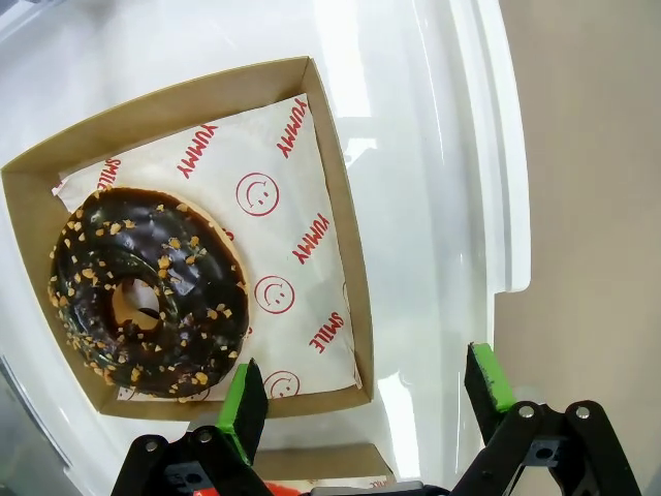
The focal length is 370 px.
Tell me: point <504, 333> or point <224, 196>, which is nearer the camera?
point <224, 196>
Tell me: point <255, 185> or point <531, 355>, which is nearer the camera?
point <255, 185>
Depth estimate for the brown box at <341, 259>, please. Report lengths in millimetres. Digits only.
153
